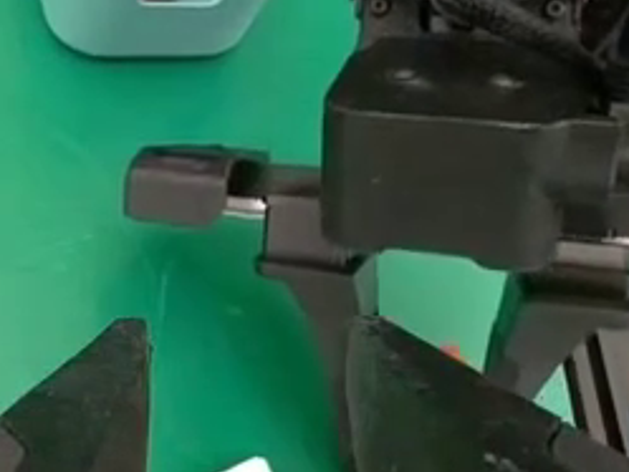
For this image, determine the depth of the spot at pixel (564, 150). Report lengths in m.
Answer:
0.161 metres
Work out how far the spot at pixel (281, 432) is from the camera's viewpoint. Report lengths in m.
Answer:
0.262 metres
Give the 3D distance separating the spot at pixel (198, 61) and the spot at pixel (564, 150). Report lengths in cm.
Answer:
21.6 centimetres
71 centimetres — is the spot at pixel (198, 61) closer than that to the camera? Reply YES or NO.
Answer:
YES
